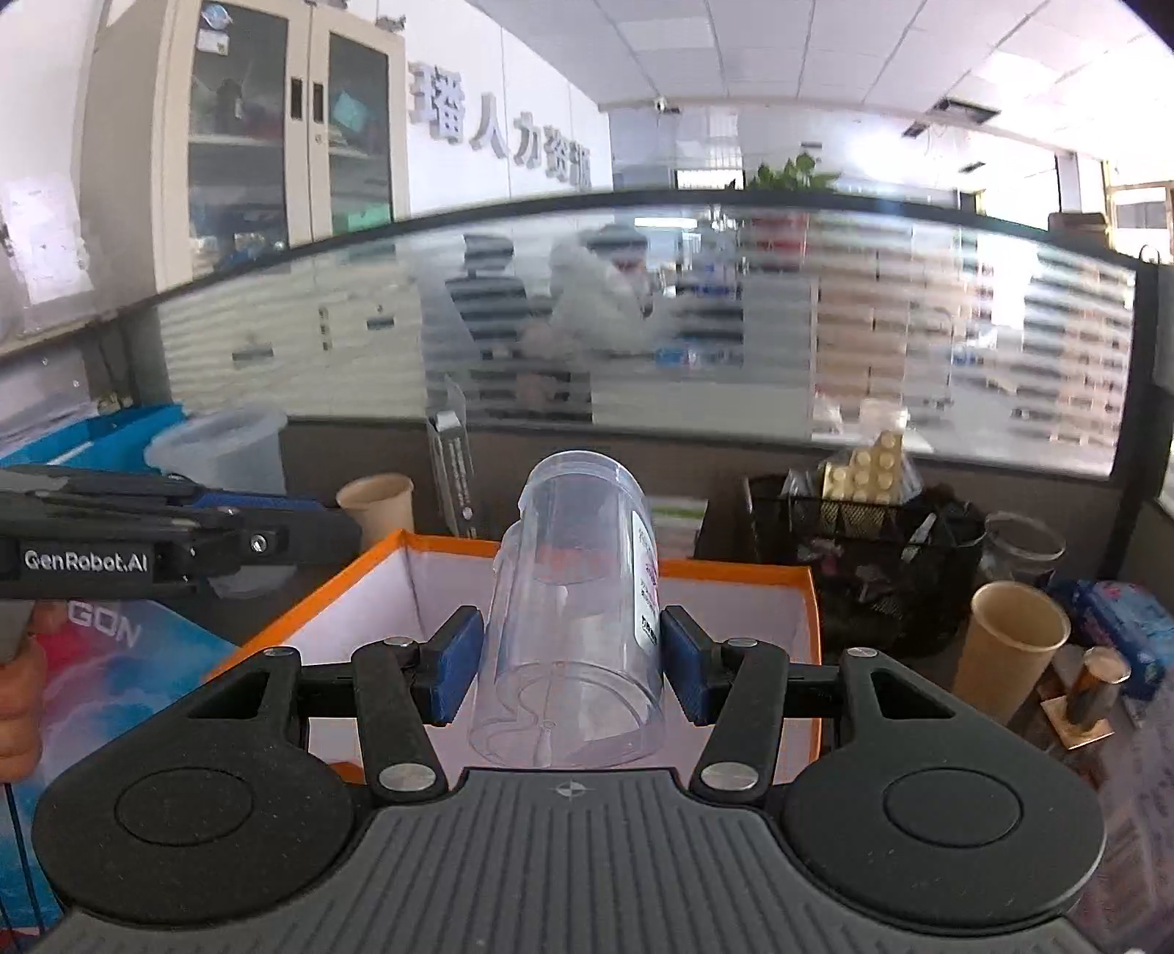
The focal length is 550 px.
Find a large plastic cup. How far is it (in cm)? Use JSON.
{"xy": [569, 680], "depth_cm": 11.2}
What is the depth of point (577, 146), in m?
3.60
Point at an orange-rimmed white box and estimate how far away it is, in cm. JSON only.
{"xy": [409, 581], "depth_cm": 40.5}
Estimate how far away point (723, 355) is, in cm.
44.4
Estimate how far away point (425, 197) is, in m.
2.08
